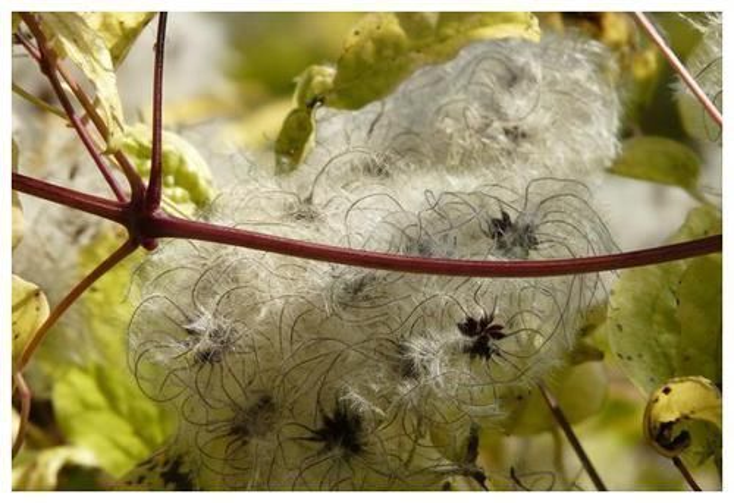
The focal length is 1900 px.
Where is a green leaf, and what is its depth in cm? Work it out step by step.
Pixel: (388, 62)
Edge pixels: (276, 141), (526, 12)
Size in the image = sqrt((526 - 276)^2 + (141 - 12)^2) = 281 px
Actual size: about 6.1 cm
Depth = focal length * actual size / size in the image = 1900 * 6.1 / 281 = 41.2 cm
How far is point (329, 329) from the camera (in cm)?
37.2
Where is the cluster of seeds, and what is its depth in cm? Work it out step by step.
Pixel: (385, 330)
Edge pixels: (187, 462), (605, 79)
Size in the image = sqrt((605 - 187)^2 + (462 - 79)^2) = 567 px
Actual size: about 11.3 cm
Depth = focal length * actual size / size in the image = 1900 * 11.3 / 567 = 37.9 cm
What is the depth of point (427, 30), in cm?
40.8
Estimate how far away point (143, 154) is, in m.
0.408
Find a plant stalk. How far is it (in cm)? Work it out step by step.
Pixel: (571, 437)
Edge pixels: (539, 383), (604, 490)
Size in the image = sqrt((604 - 539)^2 + (490 - 383)^2) = 125 px
Actual size: about 2.8 cm
Depth = focal length * actual size / size in the image = 1900 * 2.8 / 125 = 42.6 cm
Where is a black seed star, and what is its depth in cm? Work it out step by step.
Pixel: (341, 431)
Edge pixels: (304, 439), (363, 430)
Size in the image = sqrt((363 - 304)^2 + (439 - 430)^2) = 60 px
Actual size: about 1.2 cm
Depth = focal length * actual size / size in the image = 1900 * 1.2 / 60 = 38.0 cm
